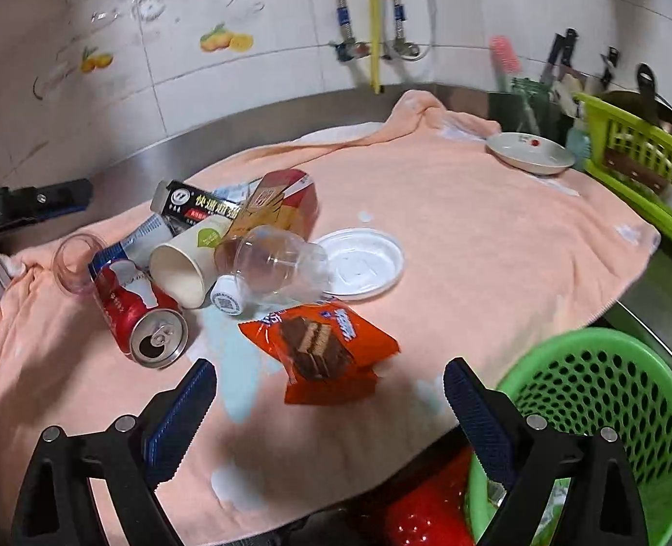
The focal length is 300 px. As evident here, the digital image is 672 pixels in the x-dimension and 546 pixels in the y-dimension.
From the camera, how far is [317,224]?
1.145 ft

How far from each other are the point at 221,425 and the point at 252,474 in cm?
4.3

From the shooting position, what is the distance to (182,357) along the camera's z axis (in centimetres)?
22.3

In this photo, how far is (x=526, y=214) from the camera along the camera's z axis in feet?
1.045

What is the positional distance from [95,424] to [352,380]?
8.89 inches

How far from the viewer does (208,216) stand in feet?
1.026

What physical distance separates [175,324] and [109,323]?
5.8 centimetres

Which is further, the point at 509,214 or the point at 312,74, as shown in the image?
the point at 312,74

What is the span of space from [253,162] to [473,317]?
0.446 metres

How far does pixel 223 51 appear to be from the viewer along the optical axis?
0.402 metres

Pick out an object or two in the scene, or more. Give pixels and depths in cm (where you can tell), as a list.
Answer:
- black box [197, 205]: 31.1 cm
- red container [425, 521]: 29.8 cm
- white lid [357, 265]: 27.4 cm
- small plate [529, 156]: 45.1 cm
- green dish rack [643, 154]
- orange wafer wrapper [323, 347]: 16.7 cm

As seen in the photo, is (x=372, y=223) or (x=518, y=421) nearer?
(x=518, y=421)

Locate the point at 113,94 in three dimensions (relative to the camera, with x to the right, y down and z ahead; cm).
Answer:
(-38.5, -31.7, 33.9)

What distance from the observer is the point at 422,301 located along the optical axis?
24.0cm

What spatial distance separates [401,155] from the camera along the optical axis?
1.637ft

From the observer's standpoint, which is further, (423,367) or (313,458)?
(423,367)

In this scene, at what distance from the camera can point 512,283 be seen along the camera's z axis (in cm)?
24.1

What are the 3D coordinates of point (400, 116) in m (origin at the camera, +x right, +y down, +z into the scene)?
(0.142, -0.340, 0.575)
